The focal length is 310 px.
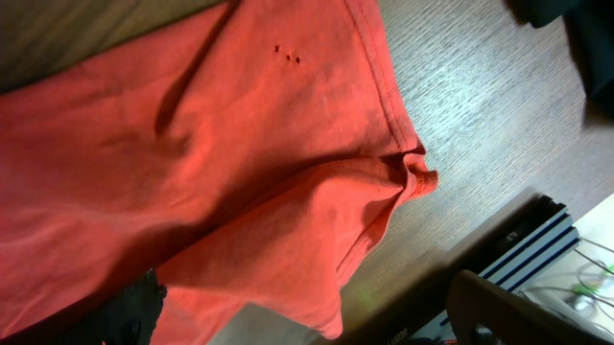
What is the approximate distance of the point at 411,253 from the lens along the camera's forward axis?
278mm

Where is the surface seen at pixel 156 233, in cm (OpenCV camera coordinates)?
(-9.8, 4.1, 20.7)

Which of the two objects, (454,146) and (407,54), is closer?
(407,54)

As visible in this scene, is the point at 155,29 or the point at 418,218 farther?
the point at 418,218

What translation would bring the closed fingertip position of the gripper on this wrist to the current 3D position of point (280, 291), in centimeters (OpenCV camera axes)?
(-1.4, 3.8, 9.3)

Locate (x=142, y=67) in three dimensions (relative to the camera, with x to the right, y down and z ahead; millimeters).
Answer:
(-90, -58, 173)

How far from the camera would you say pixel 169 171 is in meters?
0.188

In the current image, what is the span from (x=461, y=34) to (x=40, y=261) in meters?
0.316

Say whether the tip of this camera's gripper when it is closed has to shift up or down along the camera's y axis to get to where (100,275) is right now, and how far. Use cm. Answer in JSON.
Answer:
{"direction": "down", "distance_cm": 3.6}

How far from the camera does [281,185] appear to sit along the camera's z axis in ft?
0.673

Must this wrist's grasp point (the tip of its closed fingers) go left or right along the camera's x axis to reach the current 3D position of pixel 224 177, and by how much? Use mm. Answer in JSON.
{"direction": "left", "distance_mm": 51}

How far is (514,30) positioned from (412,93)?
8.5 centimetres

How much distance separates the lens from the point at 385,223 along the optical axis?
223mm

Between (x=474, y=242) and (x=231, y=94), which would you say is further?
(x=474, y=242)

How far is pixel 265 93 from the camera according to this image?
18.9cm

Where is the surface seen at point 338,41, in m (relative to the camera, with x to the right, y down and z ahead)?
(0.020, -0.077, 0.183)

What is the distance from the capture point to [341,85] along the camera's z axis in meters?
0.194

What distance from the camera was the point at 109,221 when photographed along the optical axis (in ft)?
0.646

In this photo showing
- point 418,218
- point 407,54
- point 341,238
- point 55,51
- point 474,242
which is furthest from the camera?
point 474,242

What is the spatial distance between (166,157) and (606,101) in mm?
339

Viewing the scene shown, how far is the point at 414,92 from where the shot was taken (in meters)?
0.219

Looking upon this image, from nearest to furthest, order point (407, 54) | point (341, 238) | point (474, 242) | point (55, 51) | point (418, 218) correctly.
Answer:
point (55, 51)
point (407, 54)
point (341, 238)
point (418, 218)
point (474, 242)

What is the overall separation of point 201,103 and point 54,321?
0.138m

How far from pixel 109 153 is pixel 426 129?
21.2 centimetres

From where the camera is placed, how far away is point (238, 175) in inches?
7.97

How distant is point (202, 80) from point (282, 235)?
0.100m

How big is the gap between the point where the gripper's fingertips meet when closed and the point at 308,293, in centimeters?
10.4
